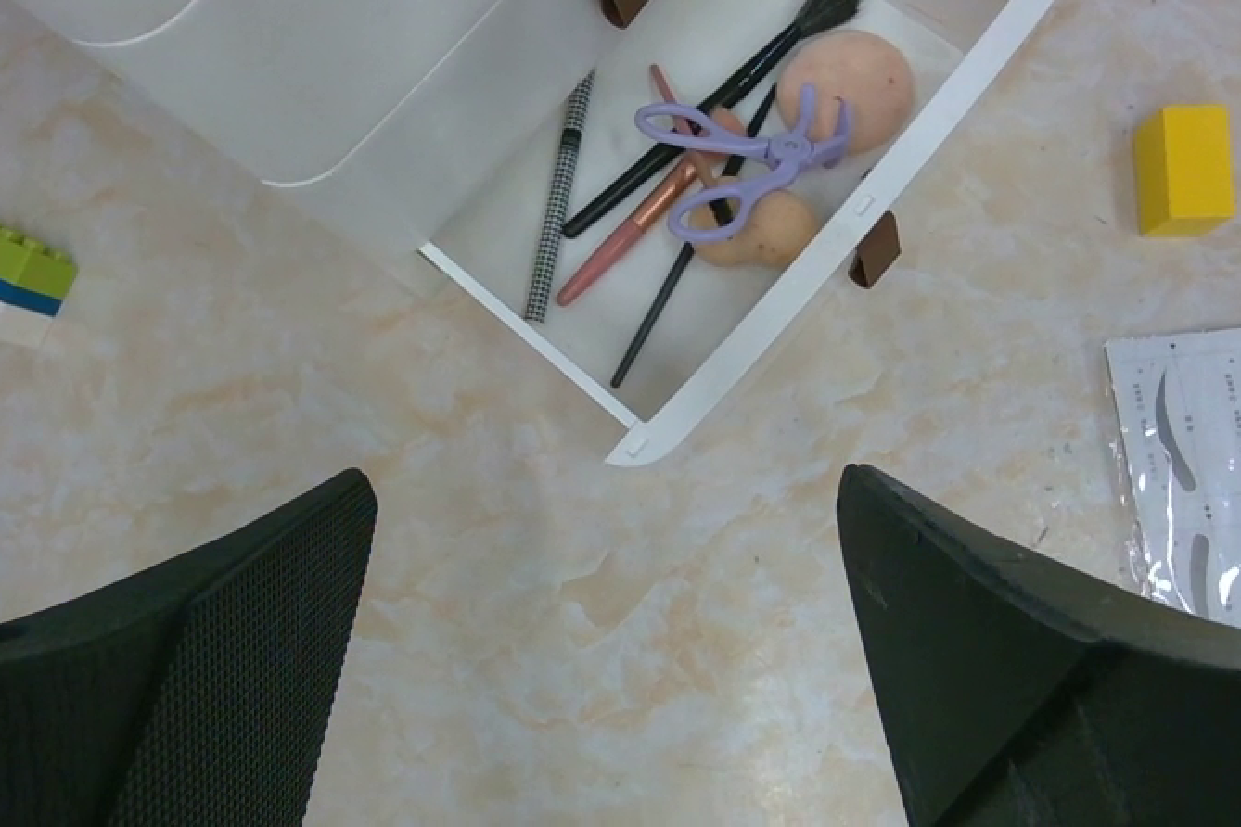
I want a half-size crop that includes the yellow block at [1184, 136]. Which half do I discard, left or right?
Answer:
left
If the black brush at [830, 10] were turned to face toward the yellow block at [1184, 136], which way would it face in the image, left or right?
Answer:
right
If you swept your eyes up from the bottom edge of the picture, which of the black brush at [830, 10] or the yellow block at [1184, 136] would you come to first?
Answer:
the yellow block
